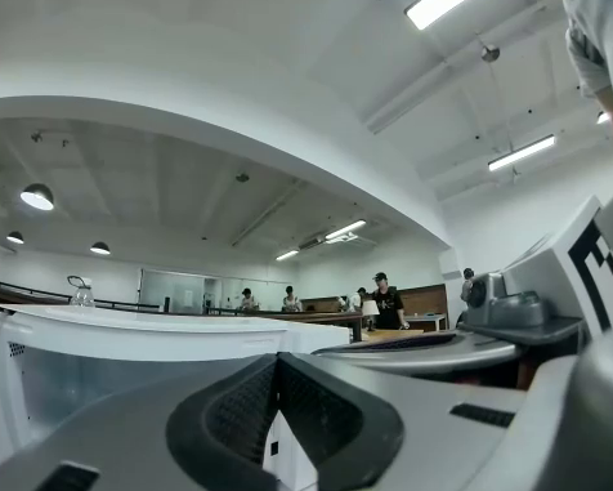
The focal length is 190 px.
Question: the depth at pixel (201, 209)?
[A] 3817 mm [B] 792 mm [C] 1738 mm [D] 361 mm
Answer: A

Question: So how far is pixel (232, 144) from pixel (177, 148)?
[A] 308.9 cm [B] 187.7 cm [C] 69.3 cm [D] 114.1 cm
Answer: B

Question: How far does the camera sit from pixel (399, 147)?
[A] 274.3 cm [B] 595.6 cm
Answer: A

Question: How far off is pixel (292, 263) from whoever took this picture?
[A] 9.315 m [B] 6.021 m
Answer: B

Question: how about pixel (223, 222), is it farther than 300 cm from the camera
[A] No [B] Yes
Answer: B

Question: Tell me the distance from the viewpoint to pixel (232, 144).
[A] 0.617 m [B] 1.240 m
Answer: B

